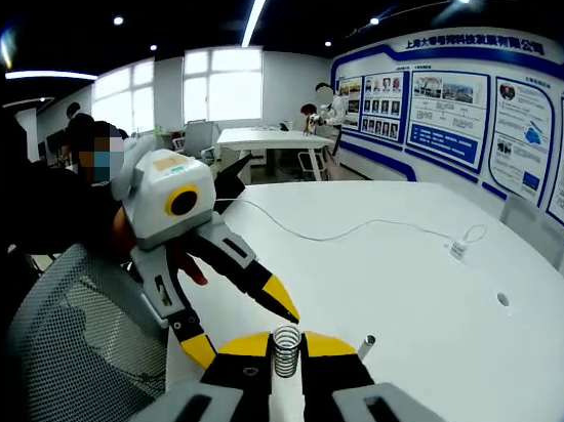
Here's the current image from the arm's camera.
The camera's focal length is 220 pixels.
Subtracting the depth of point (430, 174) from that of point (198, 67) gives one hundred forty-two centimetres.
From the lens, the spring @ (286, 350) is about ten centimetres away.
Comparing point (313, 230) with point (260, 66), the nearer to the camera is point (313, 230).
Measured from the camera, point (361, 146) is three hundred sixty centimetres away.
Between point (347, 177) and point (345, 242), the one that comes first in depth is point (345, 242).
